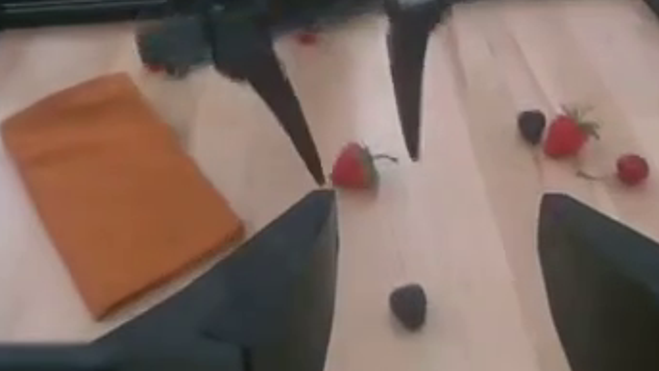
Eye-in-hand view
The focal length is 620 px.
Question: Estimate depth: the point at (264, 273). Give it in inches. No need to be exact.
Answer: ~3in

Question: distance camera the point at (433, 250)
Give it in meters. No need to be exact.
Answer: ~0.44m

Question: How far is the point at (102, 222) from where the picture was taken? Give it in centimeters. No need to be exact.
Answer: ~48cm

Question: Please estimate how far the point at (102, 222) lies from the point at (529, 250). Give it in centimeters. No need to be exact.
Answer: ~31cm

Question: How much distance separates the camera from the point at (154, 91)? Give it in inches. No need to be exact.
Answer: ~24in

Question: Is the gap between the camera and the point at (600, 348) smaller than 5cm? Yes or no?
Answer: No

